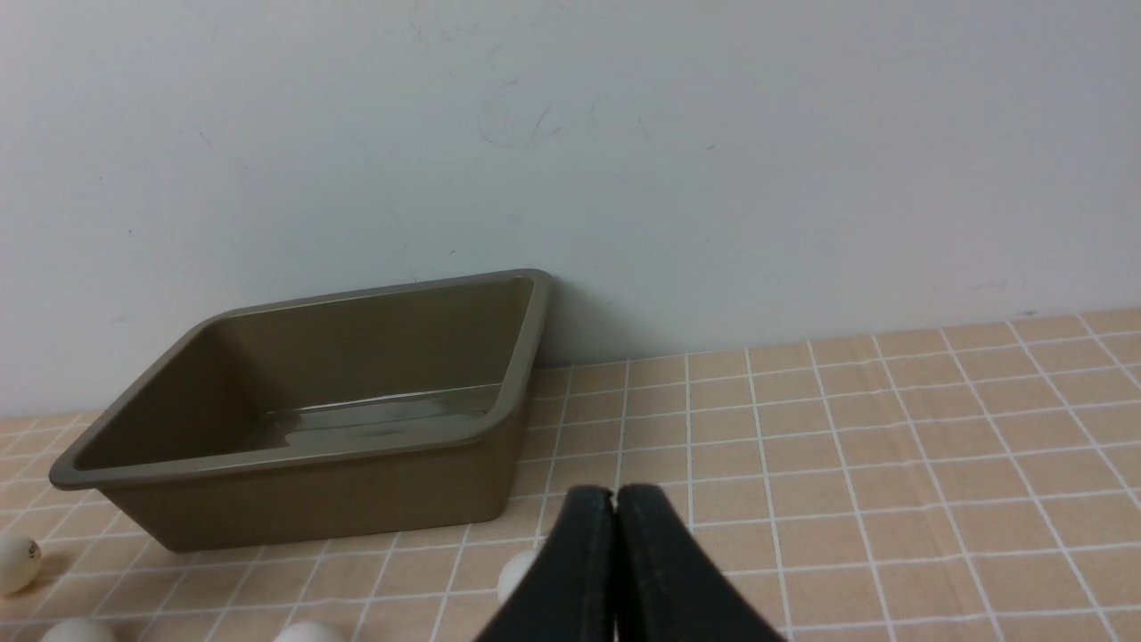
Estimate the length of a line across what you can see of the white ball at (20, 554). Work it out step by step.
True size: about 3.5 cm
Edge pixels: (20, 535), (20, 588)
Size in the image = 588 - 535 = 53 px
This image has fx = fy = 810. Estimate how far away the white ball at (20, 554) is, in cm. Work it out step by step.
Distance from the camera = focal length * true size / size in the image = 810 * 3.5 / 53 = 53.5 cm
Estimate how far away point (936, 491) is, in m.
0.47
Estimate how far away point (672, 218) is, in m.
0.61
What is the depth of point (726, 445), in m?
0.55
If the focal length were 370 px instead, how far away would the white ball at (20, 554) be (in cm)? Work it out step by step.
Distance from the camera = focal length * true size / size in the image = 370 * 3.5 / 53 = 24.4 cm
